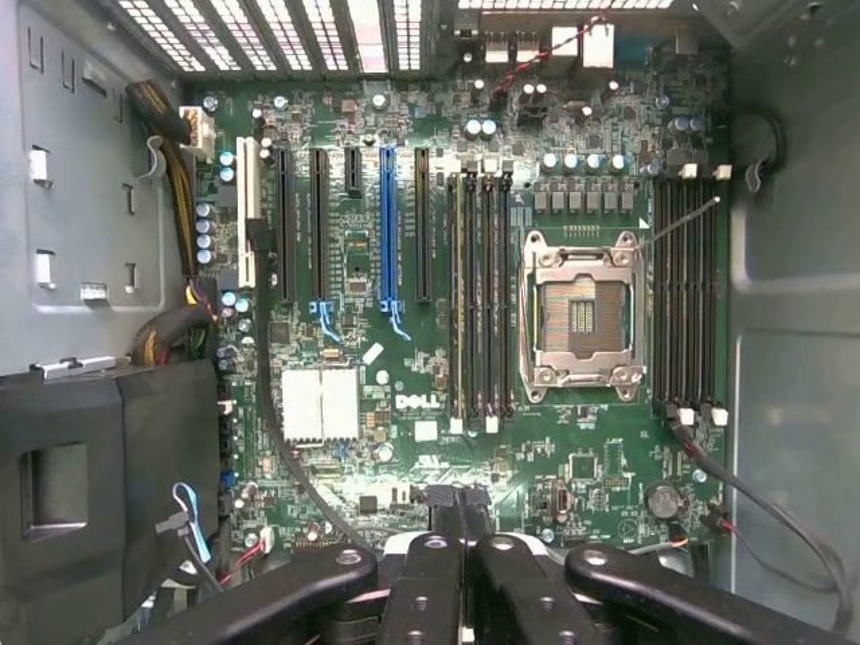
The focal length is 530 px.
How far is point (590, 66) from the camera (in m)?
0.286
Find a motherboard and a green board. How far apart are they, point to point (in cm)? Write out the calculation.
Motherboard: pixel (485, 325), depth ~ 31.7 cm
Green board: pixel (593, 442), depth ~ 32.4 cm
Gap in the image plane ~ 9.8 cm
Depth gap = 32.4 - 31.7 = 0.7 cm
Straight-line distance = sqrt(gap in the image plane**2 + depth gap**2) = sqrt(9.8**2 + 0.7**2) = 9.8 cm
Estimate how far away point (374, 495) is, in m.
0.322
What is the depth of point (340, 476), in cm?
32.1
